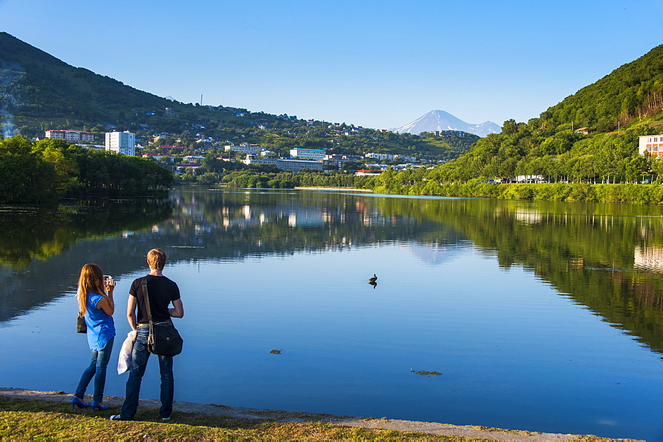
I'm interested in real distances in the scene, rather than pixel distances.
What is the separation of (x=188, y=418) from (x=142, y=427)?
0.77 m

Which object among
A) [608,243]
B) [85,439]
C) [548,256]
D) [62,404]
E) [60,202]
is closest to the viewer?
[85,439]

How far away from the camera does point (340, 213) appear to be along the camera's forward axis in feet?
185

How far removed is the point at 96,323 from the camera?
23.7 feet

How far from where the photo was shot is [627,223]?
4719cm

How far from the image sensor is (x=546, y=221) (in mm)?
49656

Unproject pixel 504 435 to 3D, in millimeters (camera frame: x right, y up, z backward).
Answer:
(2007, -2479, -6750)

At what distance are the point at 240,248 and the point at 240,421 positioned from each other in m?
21.4

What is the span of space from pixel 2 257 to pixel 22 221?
51.7 ft

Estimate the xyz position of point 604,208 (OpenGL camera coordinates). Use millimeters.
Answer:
(35352, 1628, -75375)

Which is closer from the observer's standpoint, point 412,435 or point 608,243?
point 412,435

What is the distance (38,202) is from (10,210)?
10.9 m

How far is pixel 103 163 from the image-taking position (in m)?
76.0

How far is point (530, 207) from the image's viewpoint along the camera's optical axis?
7656cm

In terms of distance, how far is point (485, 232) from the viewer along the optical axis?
3906 centimetres

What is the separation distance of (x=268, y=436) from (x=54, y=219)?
37.7 metres

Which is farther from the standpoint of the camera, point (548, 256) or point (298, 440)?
point (548, 256)

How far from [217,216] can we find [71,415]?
1698 inches

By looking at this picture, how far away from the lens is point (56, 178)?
57125mm

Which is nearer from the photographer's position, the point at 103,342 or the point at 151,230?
the point at 103,342

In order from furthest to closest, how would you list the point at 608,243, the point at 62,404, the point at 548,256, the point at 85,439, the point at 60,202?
the point at 60,202
the point at 608,243
the point at 548,256
the point at 62,404
the point at 85,439

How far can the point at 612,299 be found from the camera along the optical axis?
16938mm

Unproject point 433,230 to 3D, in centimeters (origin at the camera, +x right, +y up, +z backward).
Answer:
(695, -67, -3956)
